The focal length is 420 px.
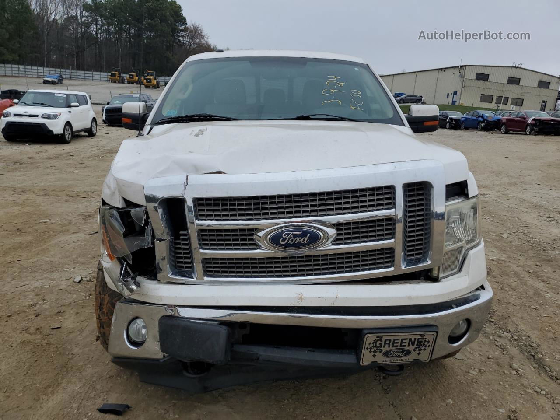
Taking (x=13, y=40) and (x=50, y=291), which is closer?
(x=50, y=291)

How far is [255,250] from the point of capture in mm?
1823

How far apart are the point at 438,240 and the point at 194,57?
2.71 m

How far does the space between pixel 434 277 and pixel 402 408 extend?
84 cm

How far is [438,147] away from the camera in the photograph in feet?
7.49

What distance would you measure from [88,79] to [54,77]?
16.4 metres

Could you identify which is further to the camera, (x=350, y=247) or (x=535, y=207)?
(x=535, y=207)

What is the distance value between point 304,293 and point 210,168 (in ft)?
2.22

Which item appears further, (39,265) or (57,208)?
(57,208)

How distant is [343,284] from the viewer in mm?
1912

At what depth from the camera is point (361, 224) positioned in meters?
1.85

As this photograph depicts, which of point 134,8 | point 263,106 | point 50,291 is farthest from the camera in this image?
point 134,8

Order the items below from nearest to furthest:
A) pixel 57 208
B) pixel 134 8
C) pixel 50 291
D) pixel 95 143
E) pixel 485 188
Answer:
pixel 50 291 < pixel 57 208 < pixel 485 188 < pixel 95 143 < pixel 134 8

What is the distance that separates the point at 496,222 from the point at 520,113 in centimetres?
2204

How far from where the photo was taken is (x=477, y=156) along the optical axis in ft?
45.3

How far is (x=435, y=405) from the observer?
2.34 metres

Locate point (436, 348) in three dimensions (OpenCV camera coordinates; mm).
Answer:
(713, 633, 1923)

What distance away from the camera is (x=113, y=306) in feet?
6.72

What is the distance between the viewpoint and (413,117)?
3.37m

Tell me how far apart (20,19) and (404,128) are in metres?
82.7

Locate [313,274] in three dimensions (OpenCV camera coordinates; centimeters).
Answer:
(15, 29, 189)

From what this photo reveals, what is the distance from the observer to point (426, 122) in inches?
131

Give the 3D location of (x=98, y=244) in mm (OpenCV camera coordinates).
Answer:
(-2027, 383, 4703)
